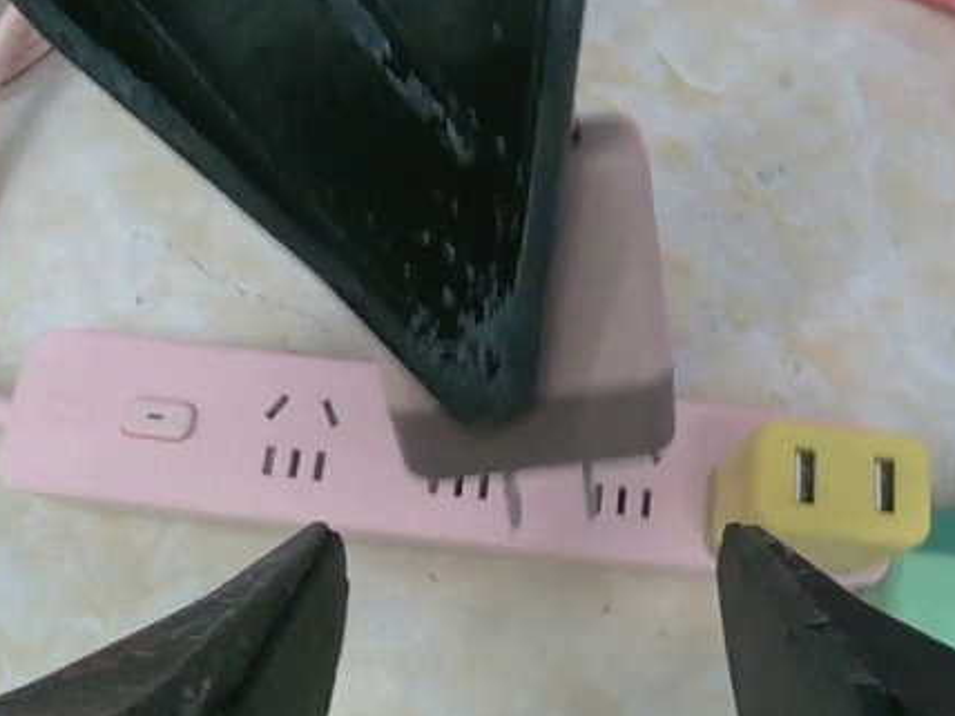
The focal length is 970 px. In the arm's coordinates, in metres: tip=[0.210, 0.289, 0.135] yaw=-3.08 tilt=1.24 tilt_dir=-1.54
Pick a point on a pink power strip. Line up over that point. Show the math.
Pink power strip: pixel (213, 431)
Going straight down, the gripper lands at: (505, 645)
Offset right in the picture ≈ -0.076 m
Offset up in the picture ≈ 0.048 m
Picture right, in the arm's axes = (cos(yaw), sin(yaw)) = (cos(-3.08), sin(-3.08)) = (-0.998, -0.062)
Picture up, in the arm's axes = (-sin(yaw), cos(yaw)) = (0.062, -0.998)
Move = offset right × picture right + offset up × picture up = -0.076 × (-0.998, -0.062) + 0.048 × (0.062, -0.998) = (0.079, -0.043) m
Goal = tip + move = (0.210, 0.289) + (0.079, -0.043) = (0.289, 0.246) m
Length of the move = √(0.079² + (-0.043)²) = 0.090 m
Lined up already (within 0.02 m)? 0.090 ≥ 0.02, so no
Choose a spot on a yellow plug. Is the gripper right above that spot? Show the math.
Yellow plug: pixel (824, 482)
Going straight down, the gripper lands at: (505, 645)
Offset right in the picture ≈ 0.066 m
Offset up in the picture ≈ 0.026 m
Picture right, in the arm's axes = (cos(yaw), sin(yaw)) = (cos(-3.08), sin(-3.08)) = (-0.998, -0.062)
Picture up, in the arm's axes = (-sin(yaw), cos(yaw)) = (0.062, -0.998)
Move = offset right × picture right + offset up × picture up = 0.066 × (-0.998, -0.062) + 0.026 × (0.062, -0.998) = (-0.064, -0.030) m
Goal = tip + move = (0.210, 0.289) + (-0.064, -0.030) = (0.146, 0.259) m
Length of the move = √((-0.064)² + (-0.030)²) = 0.071 m
Lined up (within 0.02 m)? 0.071 ≥ 0.02, so no
